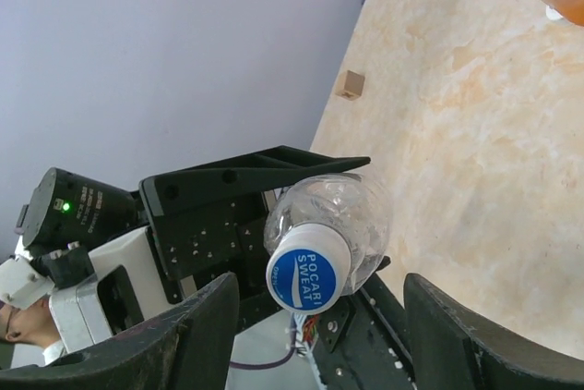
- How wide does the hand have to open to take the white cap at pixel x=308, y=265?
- 29 millimeters
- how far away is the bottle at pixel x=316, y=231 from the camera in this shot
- 158 millimeters
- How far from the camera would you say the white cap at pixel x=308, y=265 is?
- 148 millimeters
